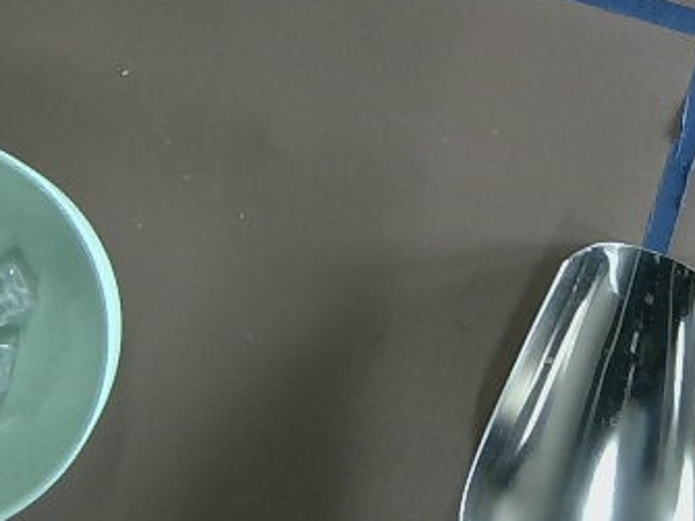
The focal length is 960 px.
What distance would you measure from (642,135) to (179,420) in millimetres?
209

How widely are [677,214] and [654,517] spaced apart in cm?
11.2

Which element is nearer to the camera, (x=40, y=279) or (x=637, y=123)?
(x=637, y=123)

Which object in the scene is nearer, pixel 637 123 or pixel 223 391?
pixel 637 123

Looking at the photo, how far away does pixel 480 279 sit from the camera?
1.208ft

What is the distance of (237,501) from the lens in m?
0.384

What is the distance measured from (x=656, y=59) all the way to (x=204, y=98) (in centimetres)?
17.5

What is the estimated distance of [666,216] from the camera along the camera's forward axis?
359mm

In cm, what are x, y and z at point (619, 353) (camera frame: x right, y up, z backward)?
(9.9, -3.4, -34.3)

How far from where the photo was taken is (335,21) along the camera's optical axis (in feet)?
1.204

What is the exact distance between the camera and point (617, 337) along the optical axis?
0.344 m

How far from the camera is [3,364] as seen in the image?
38.3 cm

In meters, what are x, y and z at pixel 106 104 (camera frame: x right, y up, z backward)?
(-0.092, 0.060, -0.379)

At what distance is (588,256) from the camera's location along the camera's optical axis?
347 mm

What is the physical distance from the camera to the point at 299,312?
0.377m

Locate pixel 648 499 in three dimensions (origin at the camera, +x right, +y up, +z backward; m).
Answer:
(0.107, -0.085, -0.339)

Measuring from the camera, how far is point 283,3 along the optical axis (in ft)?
1.209

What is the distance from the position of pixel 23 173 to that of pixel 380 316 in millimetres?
137

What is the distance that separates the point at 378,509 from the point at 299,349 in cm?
6.9
